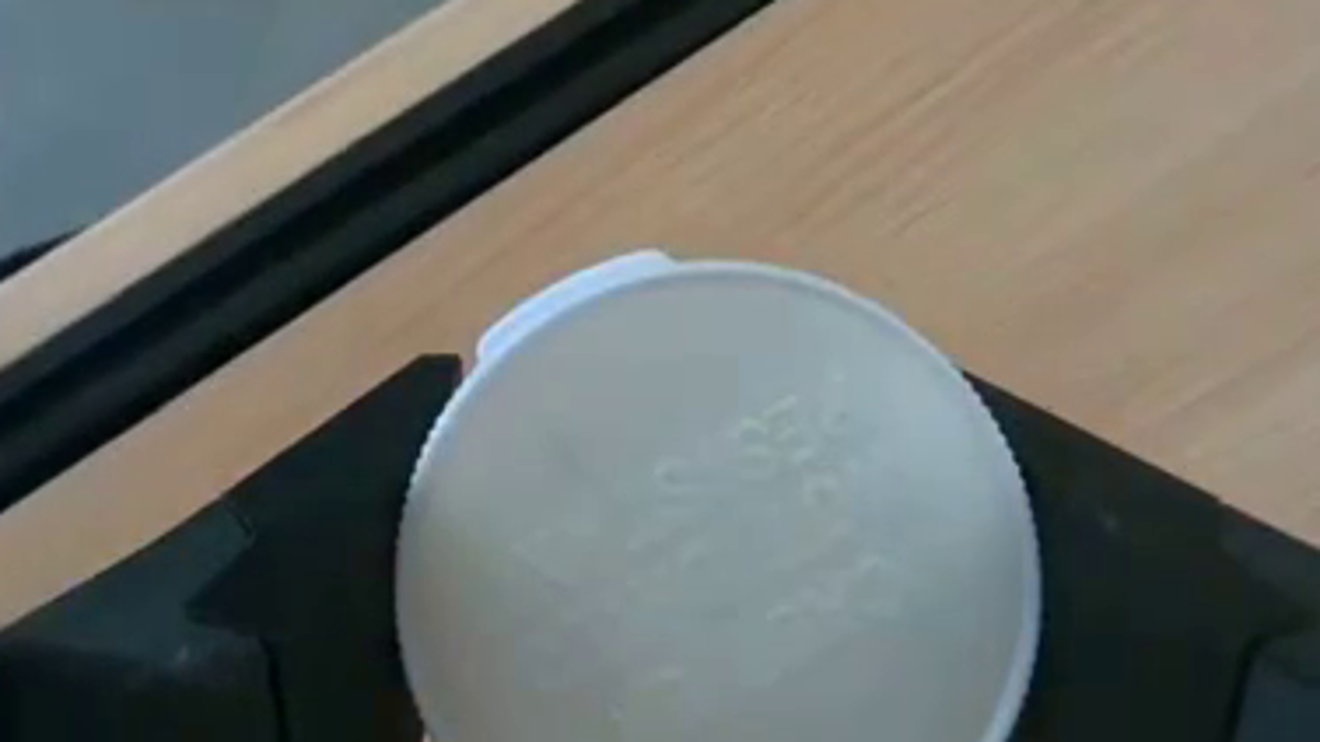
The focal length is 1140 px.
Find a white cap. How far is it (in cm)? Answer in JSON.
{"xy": [723, 533], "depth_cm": 7.8}
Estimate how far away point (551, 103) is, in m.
0.204
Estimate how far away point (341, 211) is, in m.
0.210
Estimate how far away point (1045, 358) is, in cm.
16.5
